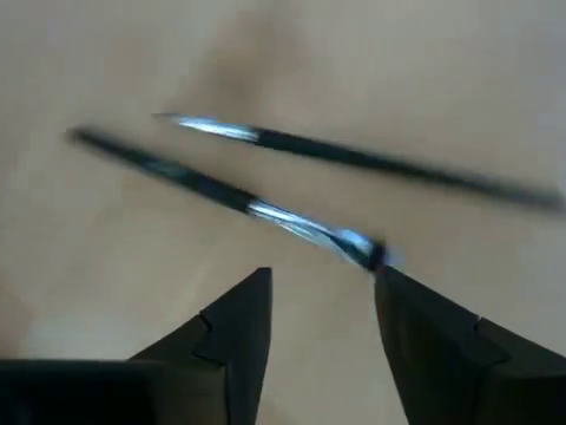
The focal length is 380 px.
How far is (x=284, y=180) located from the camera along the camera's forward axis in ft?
0.450

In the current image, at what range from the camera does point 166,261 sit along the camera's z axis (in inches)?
5.98

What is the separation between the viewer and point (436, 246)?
13.0 centimetres

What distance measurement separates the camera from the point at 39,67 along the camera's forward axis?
0.153 meters

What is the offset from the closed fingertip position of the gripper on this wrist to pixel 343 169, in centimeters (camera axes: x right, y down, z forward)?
(1.3, -3.5, 2.3)

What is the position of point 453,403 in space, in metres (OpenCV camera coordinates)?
(0.030, 0.033, 0.066)

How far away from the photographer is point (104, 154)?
0.499 feet

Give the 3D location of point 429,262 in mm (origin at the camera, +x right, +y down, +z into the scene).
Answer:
(50, 17, 131)

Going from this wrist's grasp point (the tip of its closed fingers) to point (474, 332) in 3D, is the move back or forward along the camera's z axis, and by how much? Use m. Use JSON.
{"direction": "back", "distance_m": 0.042}

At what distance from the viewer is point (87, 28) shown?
0.480ft

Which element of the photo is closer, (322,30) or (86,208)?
(322,30)

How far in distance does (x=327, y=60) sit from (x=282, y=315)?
0.093 m

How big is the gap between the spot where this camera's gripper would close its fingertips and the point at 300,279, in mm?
33

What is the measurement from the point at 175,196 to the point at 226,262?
33 mm

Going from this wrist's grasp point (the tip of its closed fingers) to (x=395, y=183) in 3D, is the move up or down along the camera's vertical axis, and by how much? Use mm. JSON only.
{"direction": "up", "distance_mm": 30}

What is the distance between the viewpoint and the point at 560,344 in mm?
126

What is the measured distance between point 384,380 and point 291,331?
39 mm

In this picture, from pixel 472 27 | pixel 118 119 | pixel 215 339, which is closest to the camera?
pixel 215 339

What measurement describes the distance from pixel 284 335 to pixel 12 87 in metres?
0.152

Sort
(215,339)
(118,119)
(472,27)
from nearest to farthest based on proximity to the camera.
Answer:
(215,339) → (472,27) → (118,119)

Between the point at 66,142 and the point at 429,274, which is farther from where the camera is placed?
the point at 66,142

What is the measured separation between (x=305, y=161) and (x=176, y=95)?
5.5 cm

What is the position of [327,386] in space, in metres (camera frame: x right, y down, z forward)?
(0.017, 0.067, 0.145)

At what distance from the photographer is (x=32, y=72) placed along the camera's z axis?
15.4cm

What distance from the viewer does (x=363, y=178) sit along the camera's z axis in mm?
132

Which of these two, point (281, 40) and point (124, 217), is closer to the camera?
point (281, 40)

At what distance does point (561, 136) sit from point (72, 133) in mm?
176
